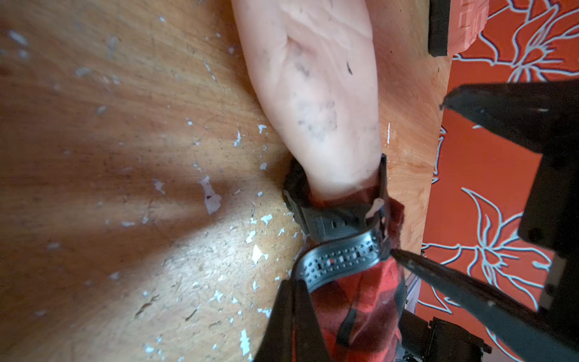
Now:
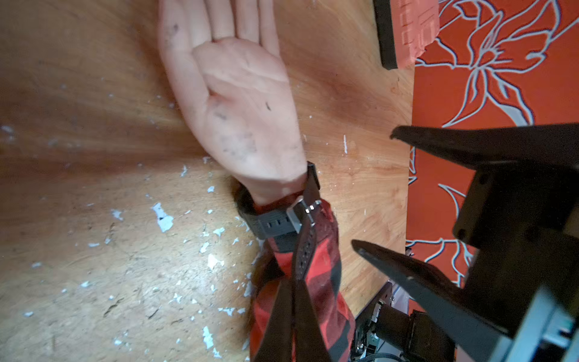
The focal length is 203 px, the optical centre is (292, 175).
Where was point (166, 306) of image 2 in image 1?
[206, 306]
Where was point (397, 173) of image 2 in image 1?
[424, 172]
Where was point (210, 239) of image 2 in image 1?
[257, 227]
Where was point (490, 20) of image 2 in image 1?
[543, 15]
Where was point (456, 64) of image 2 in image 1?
[497, 61]
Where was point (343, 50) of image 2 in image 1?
[399, 24]
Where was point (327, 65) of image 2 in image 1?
[384, 38]
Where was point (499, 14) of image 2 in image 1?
[555, 7]
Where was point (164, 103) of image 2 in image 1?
[223, 46]
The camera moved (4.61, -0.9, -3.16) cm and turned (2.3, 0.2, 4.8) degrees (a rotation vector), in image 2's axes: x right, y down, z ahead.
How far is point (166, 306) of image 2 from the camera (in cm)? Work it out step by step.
Same point in image 1: (206, 306)
Lens distortion: small, but non-square pixels can throw off triangulation
Estimated depth ≈ 14.5 cm
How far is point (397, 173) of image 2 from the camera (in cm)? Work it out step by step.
Same point in image 1: (424, 172)
Lens distortion: small
Corrected for the turn = (424, 172) rotated by (-2.3, -0.2, -4.8) degrees = (423, 169)
Disparity in x = 423 - 397 = 26 px
Pixels from centre = 423 - 292 = 131 px
Depth = (focal length × move right - pixels from centre × move ahead) / disparity = (203 × 4.61 - 131 × (-3.16)) / 26 = (935.83 - (-413.96)) / 26 = 1349.79 / 26 = 51.9 cm
